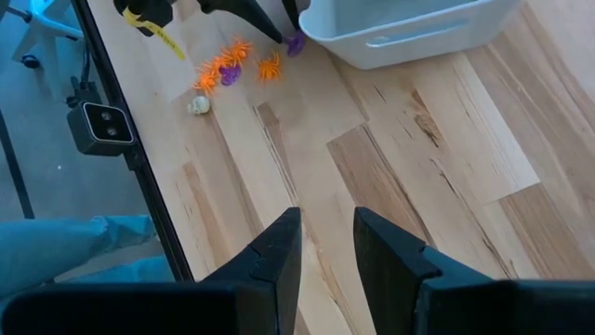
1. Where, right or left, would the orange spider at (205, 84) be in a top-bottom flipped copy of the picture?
left
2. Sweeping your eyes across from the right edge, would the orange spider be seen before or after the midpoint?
after
